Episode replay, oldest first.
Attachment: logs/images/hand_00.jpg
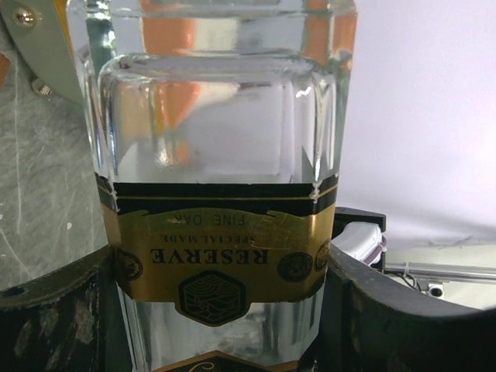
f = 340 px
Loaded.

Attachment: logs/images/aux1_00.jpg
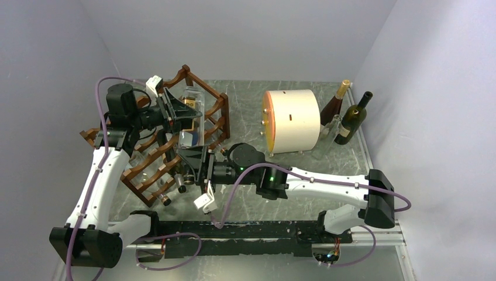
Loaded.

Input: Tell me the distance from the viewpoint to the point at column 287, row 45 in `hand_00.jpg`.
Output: 8.4 centimetres.
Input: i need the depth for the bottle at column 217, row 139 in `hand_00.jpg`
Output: 8.7 centimetres.
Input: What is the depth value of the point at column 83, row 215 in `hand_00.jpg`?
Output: 51.6 centimetres.
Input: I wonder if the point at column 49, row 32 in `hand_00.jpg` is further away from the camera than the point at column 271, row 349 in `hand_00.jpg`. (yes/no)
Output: Yes.
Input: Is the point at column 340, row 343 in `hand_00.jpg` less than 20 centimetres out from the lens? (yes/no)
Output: Yes.
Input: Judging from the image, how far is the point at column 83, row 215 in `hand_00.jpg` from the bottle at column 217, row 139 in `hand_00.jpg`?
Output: 49.9 centimetres.
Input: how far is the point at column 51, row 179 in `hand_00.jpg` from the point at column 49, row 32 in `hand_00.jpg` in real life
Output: 19.4 centimetres.
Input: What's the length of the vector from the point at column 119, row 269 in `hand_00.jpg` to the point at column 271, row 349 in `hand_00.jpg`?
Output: 5.4 centimetres.
